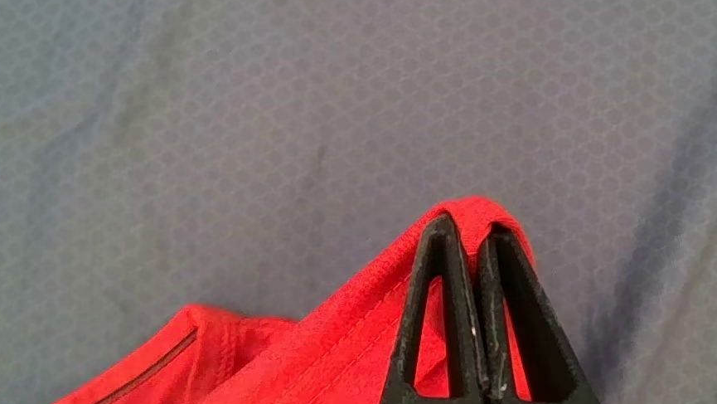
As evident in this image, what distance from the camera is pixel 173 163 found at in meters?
0.238

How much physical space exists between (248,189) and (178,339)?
6.8 centimetres

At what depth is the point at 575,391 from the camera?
0.270 feet

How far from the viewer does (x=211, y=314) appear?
0.223m

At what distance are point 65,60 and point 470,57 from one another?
0.575ft

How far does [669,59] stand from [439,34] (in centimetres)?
9.6

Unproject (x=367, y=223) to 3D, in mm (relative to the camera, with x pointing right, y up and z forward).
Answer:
(4, -9, 222)

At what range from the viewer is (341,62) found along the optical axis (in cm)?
23.4

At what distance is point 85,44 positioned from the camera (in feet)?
0.820

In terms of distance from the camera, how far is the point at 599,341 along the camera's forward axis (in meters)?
0.192

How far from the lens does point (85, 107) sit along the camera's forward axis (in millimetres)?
247

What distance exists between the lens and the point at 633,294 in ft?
0.628

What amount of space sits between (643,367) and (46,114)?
0.267 m

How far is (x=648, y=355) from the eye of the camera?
0.598 ft

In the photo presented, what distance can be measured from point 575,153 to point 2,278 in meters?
0.247

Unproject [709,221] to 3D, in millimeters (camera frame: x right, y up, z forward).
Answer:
(136, -7, 191)

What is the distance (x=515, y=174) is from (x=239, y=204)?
116 mm

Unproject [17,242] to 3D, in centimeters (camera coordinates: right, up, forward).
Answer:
(-14.4, -1.8, 24.3)
